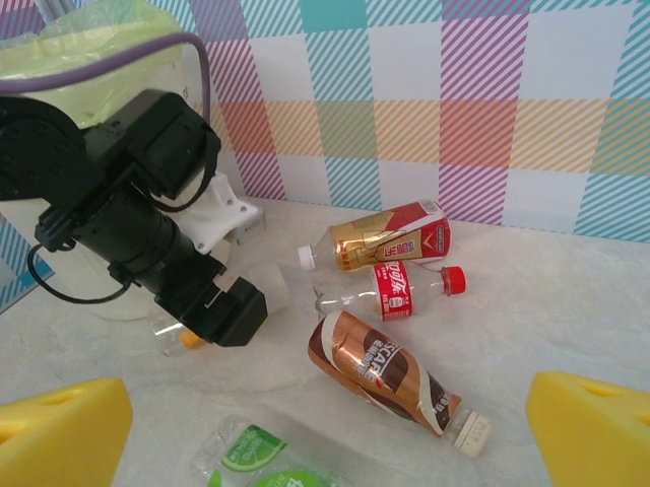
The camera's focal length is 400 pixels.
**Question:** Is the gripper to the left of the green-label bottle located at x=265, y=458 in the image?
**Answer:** No

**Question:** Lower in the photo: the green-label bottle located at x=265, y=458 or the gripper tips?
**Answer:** The green-label bottle located at x=265, y=458 is lower in the photo.

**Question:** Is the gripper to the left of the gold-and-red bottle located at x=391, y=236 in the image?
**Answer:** Yes

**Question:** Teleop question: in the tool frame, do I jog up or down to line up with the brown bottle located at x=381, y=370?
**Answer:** In the gripper's own frame, pointing straight at the brown bottle located at x=381, y=370 requires the gripper to move down.

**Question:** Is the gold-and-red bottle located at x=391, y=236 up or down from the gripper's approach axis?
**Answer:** Move the gripper down.

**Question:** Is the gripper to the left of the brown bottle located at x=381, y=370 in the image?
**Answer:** Yes

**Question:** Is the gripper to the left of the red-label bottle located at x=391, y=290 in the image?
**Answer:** Yes

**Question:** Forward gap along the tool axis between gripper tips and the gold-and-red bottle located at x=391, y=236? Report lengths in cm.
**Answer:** 35.4 cm along the approach axis.

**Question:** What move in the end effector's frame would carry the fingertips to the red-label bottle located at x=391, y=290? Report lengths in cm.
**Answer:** It's 6.9 cm right, 14.7 cm down and 27.4 cm forward in the gripper's frame.

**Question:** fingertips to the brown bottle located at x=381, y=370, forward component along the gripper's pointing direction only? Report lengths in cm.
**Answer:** Around 18.4 cm forward.

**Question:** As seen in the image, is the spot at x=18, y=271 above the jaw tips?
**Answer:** Yes.

